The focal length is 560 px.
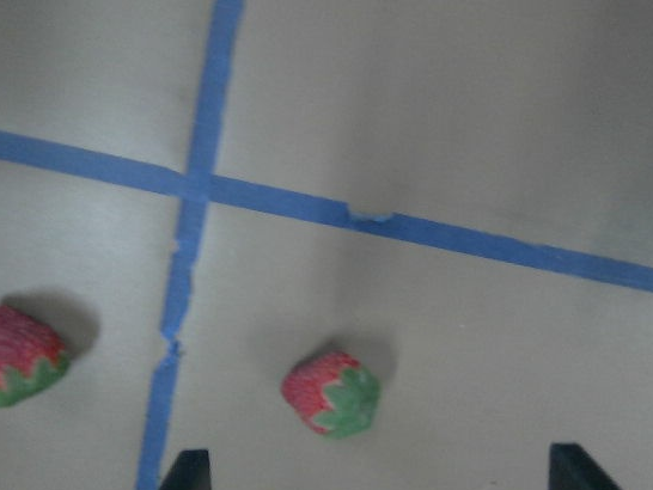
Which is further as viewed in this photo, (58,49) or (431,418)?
(431,418)

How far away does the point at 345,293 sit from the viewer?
211 millimetres

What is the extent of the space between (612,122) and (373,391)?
128mm

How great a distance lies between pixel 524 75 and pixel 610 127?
37 millimetres

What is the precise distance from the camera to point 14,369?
0.19 m

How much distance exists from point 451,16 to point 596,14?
0.05 metres

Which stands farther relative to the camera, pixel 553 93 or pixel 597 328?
pixel 597 328

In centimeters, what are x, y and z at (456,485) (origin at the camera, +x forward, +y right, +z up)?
(24.6, 5.8, -10.8)

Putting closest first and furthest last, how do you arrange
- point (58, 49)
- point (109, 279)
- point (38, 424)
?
point (58, 49)
point (109, 279)
point (38, 424)

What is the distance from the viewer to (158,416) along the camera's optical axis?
0.745 feet

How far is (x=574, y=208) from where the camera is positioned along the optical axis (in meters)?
0.20

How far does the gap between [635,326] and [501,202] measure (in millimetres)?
80

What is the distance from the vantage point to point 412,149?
0.19 meters

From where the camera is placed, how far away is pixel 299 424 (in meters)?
0.23

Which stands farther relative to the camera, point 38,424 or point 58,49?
point 38,424

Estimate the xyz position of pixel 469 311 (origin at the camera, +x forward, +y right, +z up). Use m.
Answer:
(0.216, 0.056, -0.026)

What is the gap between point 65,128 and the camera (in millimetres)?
188

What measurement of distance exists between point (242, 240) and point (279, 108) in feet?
0.16

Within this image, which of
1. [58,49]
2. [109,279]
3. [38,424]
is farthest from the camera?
[38,424]

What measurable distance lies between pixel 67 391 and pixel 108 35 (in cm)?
13.7

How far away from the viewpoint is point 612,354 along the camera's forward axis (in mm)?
225

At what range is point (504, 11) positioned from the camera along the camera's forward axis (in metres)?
0.18

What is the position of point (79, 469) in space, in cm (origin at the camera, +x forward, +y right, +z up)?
(23.5, -10.5, -9.6)
